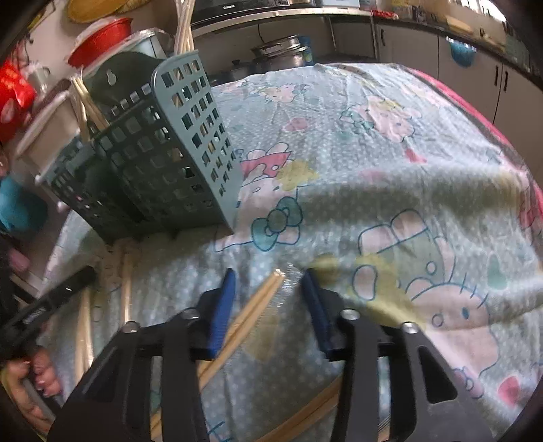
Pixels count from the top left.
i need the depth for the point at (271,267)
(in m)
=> I'd estimate 0.128 m.
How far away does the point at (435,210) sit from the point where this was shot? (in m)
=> I'd estimate 0.114 m.
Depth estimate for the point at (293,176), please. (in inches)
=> Depth: 6.5 in.
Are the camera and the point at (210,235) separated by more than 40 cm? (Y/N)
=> N
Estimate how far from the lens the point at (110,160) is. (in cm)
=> Close to 10.2 cm.
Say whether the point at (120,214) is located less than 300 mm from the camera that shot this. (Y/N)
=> Y
